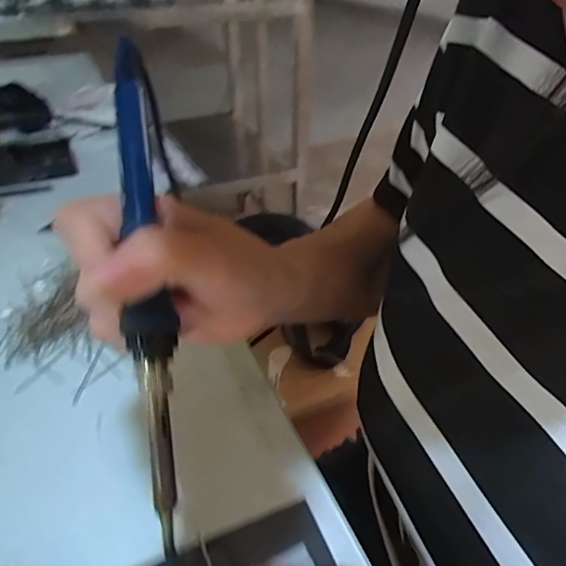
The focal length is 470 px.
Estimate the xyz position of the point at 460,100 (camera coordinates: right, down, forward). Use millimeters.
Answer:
(89, -91, 232)

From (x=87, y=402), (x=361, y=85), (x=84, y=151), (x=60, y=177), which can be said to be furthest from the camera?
(x=361, y=85)

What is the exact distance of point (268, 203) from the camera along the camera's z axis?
58.52 inches

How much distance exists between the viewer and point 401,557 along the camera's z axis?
1.052 ft

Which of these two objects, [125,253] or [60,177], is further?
[60,177]

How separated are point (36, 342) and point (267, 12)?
1.280 m

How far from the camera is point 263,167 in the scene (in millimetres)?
1527

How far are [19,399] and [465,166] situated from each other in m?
0.281

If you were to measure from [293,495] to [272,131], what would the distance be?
1407mm

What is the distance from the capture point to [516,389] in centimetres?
19.1

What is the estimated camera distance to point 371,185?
1.848m

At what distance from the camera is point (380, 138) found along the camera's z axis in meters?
1.867

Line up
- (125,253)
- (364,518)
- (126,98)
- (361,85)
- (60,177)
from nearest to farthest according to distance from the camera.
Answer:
(125,253), (126,98), (364,518), (60,177), (361,85)

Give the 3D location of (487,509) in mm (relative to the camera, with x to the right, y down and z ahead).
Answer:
(82, 90, 186)

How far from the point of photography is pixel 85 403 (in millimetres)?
269

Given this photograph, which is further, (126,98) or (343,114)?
(343,114)

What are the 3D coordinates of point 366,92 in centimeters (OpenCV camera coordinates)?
(26.9, -61.6, 150.4)

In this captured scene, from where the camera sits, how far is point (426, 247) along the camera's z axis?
234mm

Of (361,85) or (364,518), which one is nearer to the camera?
(364,518)

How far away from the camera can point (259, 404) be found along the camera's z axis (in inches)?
10.64

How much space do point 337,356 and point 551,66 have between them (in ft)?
1.518

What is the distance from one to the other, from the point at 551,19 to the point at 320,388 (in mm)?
455

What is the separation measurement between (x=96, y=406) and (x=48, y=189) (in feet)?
0.996
